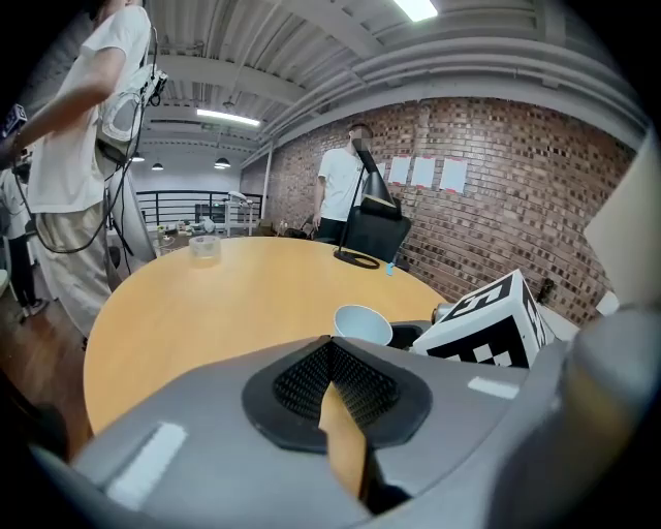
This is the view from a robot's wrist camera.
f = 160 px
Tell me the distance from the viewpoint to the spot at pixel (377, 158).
Roughly 1.650 m.

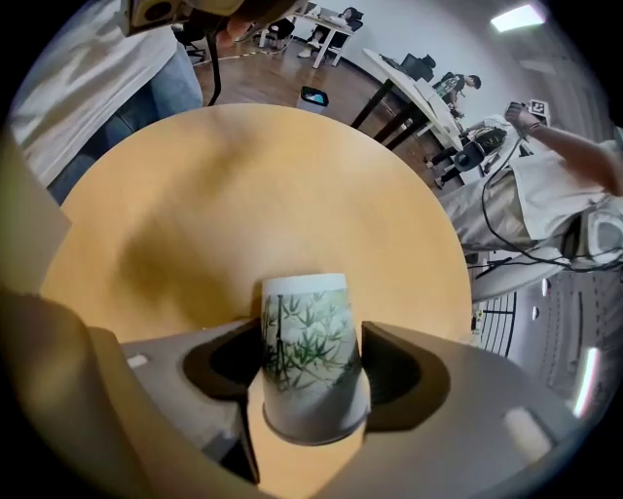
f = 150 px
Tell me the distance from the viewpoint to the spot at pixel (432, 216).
Roughly 0.232 m.

